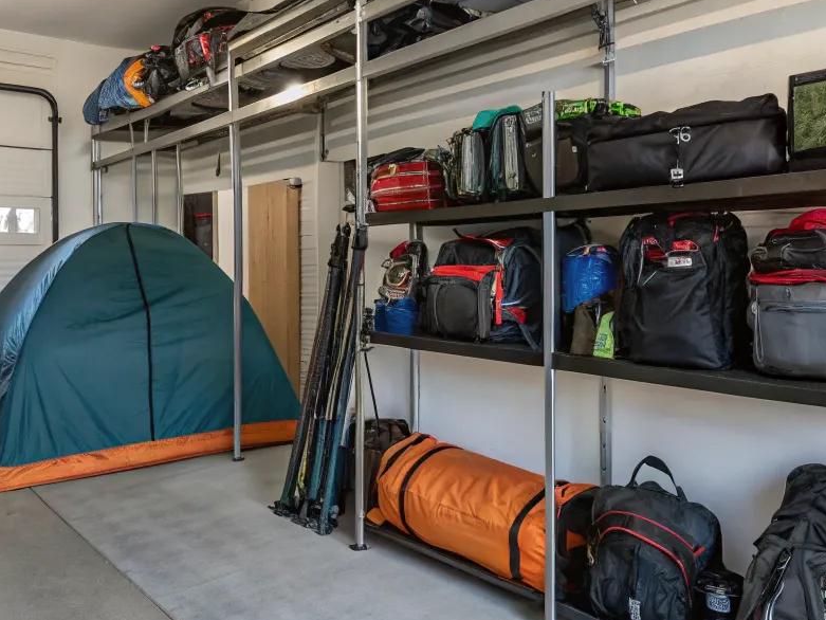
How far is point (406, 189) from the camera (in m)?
2.98
